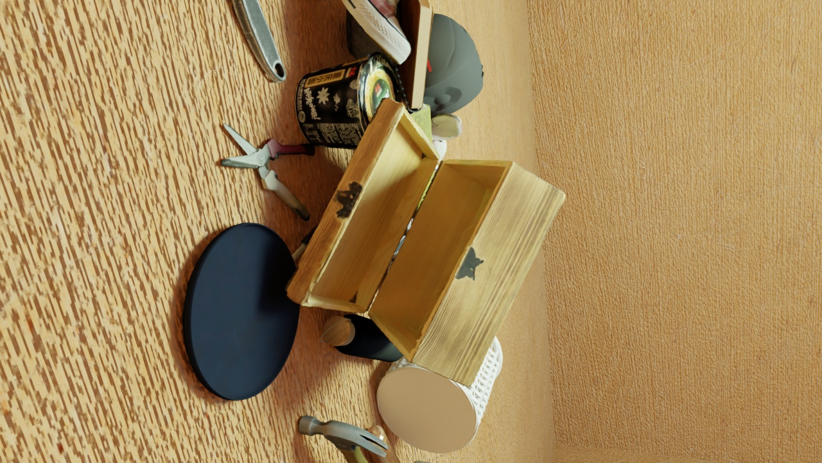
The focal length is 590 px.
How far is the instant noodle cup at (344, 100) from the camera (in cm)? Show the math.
Edge pixels: (298, 121), (403, 89)
Actual size across the view ≈ 15.3 cm
Size in pixels = √((403 - 298)² + (121 - 89)²) = 110 px
Distance = focal length × actual size / size in pixels = 590 × 15.3 / 110 = 82.1 cm
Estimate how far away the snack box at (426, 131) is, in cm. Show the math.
Edge pixels: (409, 110), (415, 213)
Actual size across the view ≈ 17.4 cm
Size in pixels = √((415 - 409)² + (213 - 110)²) = 103 px
Distance = focal length × actual size / size in pixels = 590 × 17.4 / 103 = 99.7 cm
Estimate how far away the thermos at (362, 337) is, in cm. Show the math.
Edge pixels: (321, 339), (403, 355)
Actual size across the view ≈ 13.0 cm
Size in pixels = √((403 - 321)² + (355 - 339)²) = 84 px
Distance = focal length × actual size / size in pixels = 590 × 13.0 / 84 = 91.3 cm
